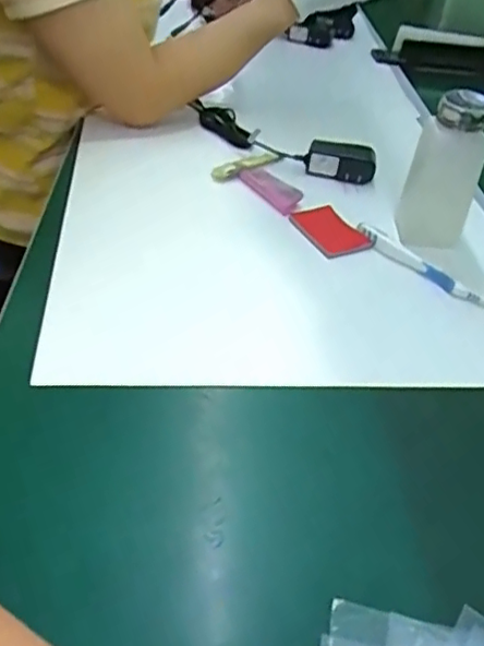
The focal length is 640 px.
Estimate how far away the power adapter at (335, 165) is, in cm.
69.1
